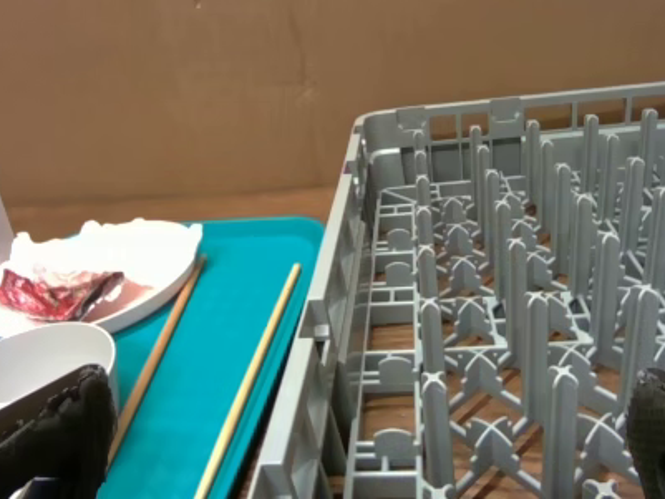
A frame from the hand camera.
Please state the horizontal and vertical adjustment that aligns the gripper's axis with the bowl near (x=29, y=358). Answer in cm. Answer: Shift 23.2 centimetres to the left and 17.9 centimetres down.
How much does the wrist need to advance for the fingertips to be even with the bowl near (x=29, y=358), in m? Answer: The bowl near (x=29, y=358) is 0.211 metres ahead.
